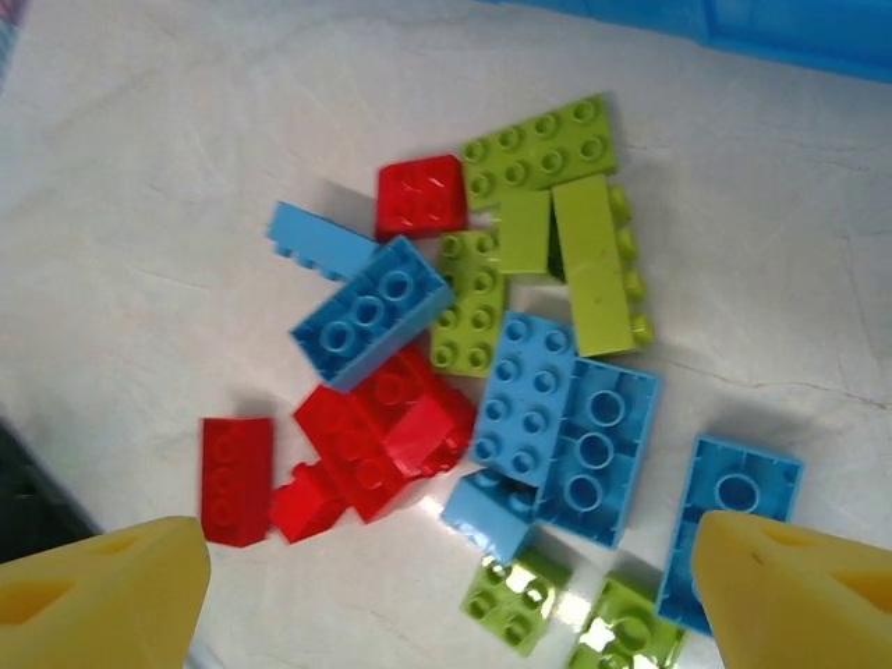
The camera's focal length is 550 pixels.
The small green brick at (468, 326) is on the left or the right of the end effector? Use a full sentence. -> To center on the small green brick at (468, 326), the arm must translate right.
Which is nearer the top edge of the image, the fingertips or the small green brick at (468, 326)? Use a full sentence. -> The small green brick at (468, 326) is nearer the top of the image than the fingertips.
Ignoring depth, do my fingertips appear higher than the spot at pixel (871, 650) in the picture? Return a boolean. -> True.
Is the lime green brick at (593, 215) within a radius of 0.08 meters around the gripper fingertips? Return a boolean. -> false
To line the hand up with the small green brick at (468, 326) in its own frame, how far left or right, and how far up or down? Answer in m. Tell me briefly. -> You'd move 0.010 meters to the right and 0.028 meters down.
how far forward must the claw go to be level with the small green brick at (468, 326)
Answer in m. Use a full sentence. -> Depth-wise, along the approach, the small green brick at (468, 326) lies in front of the fingers by 0.145 meters.
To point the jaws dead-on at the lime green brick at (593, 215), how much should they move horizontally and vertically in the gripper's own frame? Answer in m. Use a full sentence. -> It's 0.053 meters to the right and 0.025 meters up in the gripper's frame.
